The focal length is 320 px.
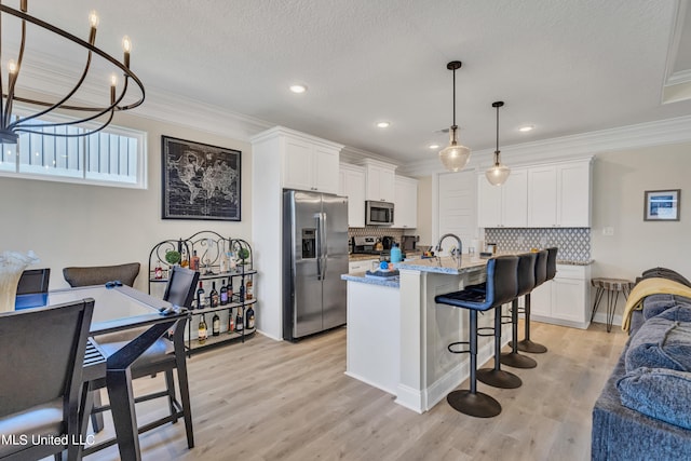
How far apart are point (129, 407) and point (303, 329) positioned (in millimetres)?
2402

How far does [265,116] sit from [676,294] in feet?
13.8

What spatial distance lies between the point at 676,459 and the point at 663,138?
4.96 meters

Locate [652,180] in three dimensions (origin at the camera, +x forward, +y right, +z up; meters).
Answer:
(4.32, 4.10, 0.66)

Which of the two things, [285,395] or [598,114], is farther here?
[598,114]

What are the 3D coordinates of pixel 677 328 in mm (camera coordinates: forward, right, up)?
(1432, 1470, -435)

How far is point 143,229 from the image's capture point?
3.39 m

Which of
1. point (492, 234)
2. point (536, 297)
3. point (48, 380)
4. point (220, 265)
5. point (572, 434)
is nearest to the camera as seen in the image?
point (48, 380)

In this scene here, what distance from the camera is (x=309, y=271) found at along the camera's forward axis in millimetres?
3926

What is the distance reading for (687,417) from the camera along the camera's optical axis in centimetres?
97

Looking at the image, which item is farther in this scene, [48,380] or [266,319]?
[266,319]

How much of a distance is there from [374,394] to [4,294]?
2314mm

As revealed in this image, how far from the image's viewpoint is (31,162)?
2.79 m

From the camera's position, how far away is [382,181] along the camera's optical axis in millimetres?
5676

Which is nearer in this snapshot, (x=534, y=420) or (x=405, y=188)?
(x=534, y=420)

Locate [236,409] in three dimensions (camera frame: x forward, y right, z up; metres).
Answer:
(2.34, -0.79, -1.30)

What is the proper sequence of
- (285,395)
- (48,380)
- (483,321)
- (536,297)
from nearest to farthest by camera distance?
(48,380), (285,395), (483,321), (536,297)

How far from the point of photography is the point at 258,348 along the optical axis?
3.59 metres

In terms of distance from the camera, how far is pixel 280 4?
209 cm

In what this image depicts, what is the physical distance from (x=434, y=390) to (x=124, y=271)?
298 cm

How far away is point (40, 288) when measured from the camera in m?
2.21

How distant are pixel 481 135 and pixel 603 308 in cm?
304

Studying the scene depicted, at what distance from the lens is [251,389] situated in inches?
104
